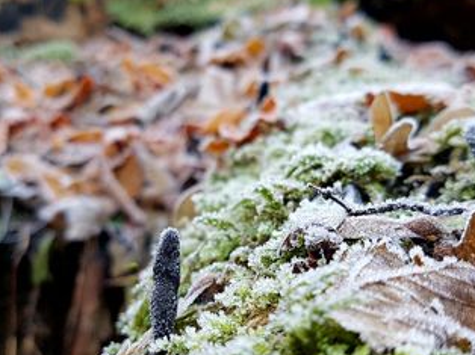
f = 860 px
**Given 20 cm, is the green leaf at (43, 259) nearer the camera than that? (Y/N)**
N

